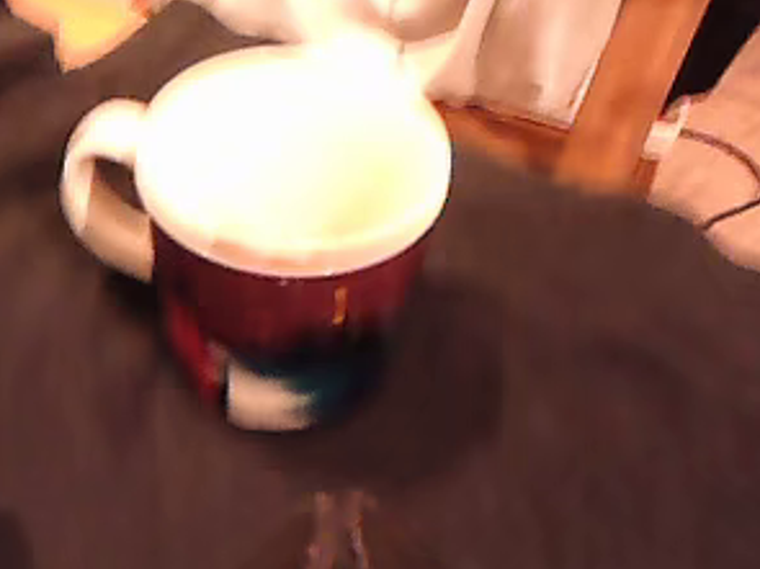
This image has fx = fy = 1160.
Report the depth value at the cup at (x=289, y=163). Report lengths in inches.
13.5
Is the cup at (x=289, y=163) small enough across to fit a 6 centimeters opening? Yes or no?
no
